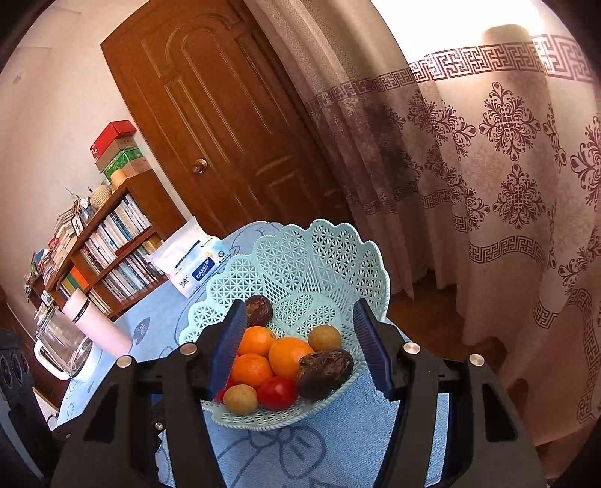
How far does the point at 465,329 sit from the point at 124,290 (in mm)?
1789

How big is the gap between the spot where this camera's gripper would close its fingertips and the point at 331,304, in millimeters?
106

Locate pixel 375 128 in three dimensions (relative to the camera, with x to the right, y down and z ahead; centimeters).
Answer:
(23.8, -36.0, 61.6)

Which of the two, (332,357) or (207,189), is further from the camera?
(207,189)

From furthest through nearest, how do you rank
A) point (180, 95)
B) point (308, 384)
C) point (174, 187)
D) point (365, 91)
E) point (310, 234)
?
point (174, 187), point (180, 95), point (365, 91), point (310, 234), point (308, 384)

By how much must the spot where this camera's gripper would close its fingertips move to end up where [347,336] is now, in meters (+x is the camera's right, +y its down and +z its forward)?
(0.042, 0.042, 0.058)

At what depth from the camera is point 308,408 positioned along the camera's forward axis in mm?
119

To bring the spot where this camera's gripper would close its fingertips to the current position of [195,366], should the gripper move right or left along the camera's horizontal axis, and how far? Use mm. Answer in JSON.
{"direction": "left", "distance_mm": 39}

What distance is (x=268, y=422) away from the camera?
120 millimetres

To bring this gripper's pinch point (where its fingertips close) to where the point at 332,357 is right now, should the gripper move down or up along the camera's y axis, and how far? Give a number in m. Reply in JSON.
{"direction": "down", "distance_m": 0.033}

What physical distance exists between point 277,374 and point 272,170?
1053mm

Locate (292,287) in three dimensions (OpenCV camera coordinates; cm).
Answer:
(-0.6, 4.9, 27.0)

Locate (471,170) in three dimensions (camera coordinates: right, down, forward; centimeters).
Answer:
(31.8, -13.8, 31.7)

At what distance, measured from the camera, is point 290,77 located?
70.8 cm

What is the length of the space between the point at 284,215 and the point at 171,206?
613 millimetres

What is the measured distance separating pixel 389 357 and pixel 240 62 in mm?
1217

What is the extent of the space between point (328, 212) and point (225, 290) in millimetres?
998

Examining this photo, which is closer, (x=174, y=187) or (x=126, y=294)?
(x=174, y=187)

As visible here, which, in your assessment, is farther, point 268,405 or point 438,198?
point 438,198

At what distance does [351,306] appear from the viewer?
0.673 ft

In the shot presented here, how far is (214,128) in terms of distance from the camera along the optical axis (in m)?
0.968

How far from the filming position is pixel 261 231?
47.1cm

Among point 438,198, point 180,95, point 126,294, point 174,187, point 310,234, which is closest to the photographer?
point 310,234

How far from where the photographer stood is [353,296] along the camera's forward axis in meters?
0.207

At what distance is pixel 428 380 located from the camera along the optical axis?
0.184 feet

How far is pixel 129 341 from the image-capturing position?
352 mm

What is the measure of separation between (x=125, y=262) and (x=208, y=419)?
51.47 inches
